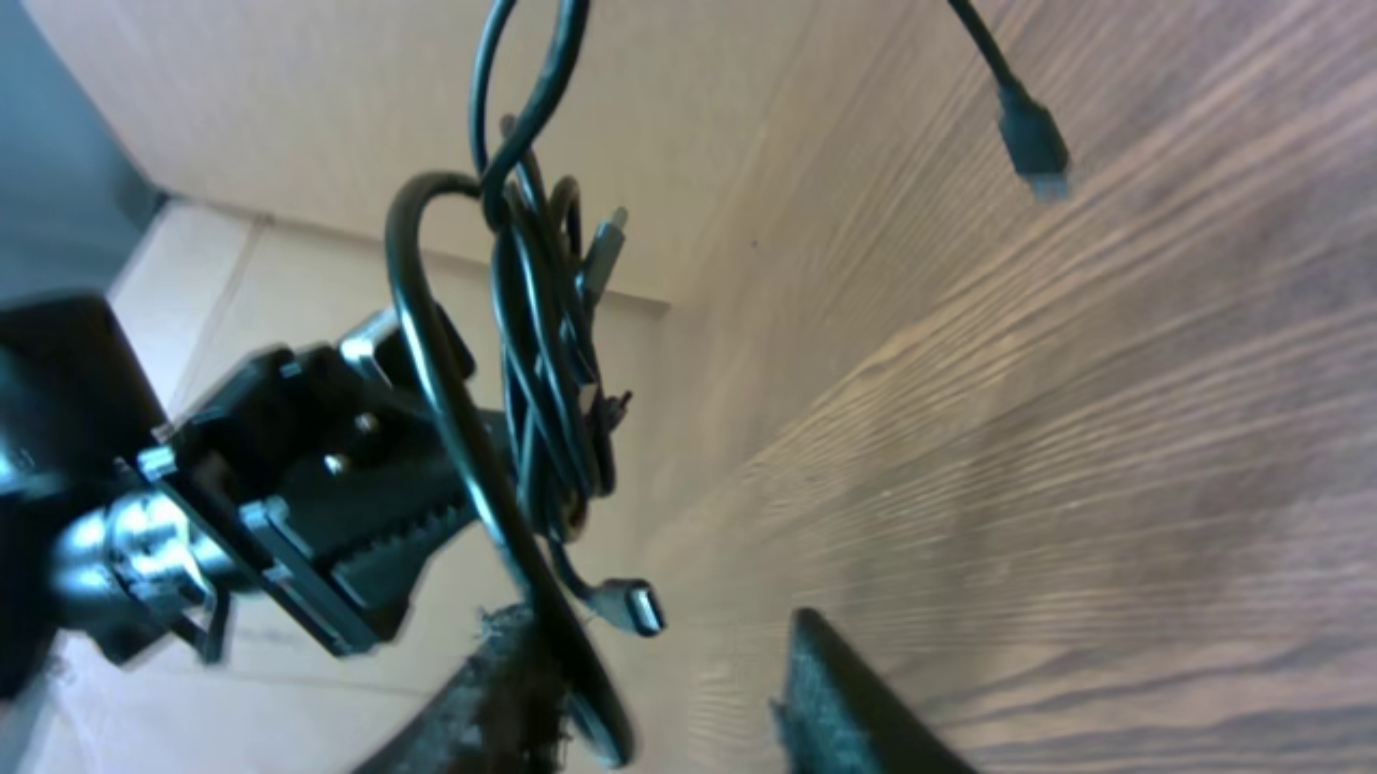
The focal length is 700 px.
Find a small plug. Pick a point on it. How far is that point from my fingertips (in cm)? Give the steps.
Where the fingertips would meet: pixel (681, 640), depth ≈ 9.5 cm
Small plug: pixel (1035, 142), depth ≈ 28.6 cm
Ahead = object depth - fingertip depth = 28.6 - 9.5 = 19.1 cm
Right of the fingertips ≈ 14.6 cm
Down from the fingertips ≈ -13.4 cm
Distance = √(ahead² + right² + down²) = √(19.1² + 14.6² + (-13.4)²) = 27.5 cm
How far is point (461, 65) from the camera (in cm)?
71.7
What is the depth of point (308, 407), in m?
0.239
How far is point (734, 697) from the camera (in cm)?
53.5
